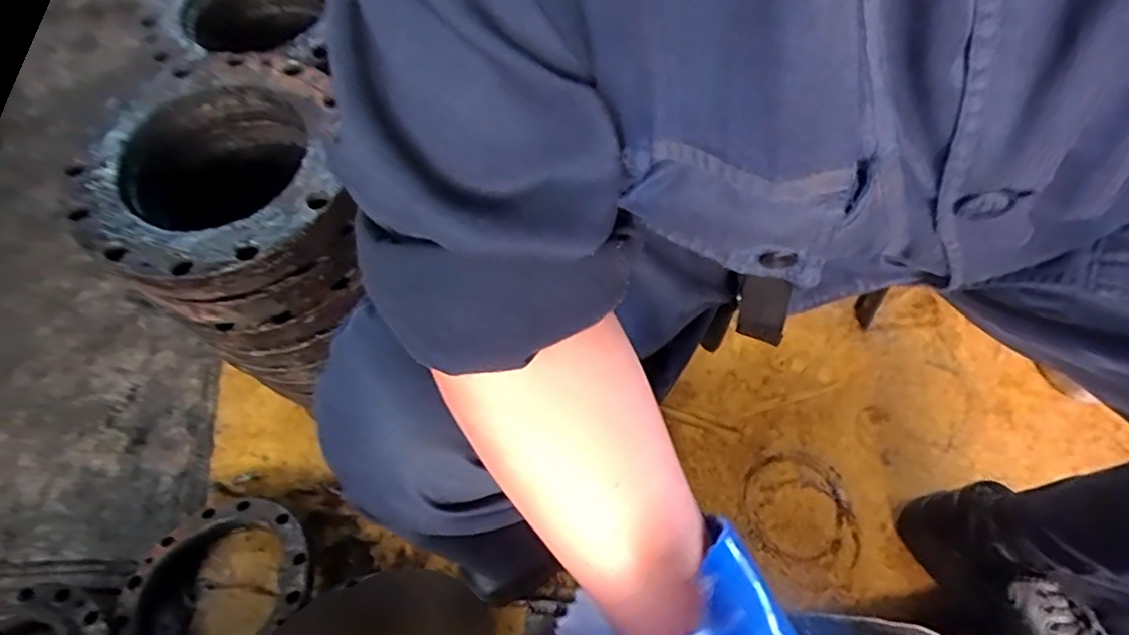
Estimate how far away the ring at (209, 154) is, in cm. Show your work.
Opposite edges: (67, 207), (354, 207)
True span ≈ 21.7 cm
Span in pixels = 354 - 67 = 287 px
Focal length ≈ 610 px
Depth = focal length · true span / span in pixels = 610 · 21.7 / 287 = 46.1 cm
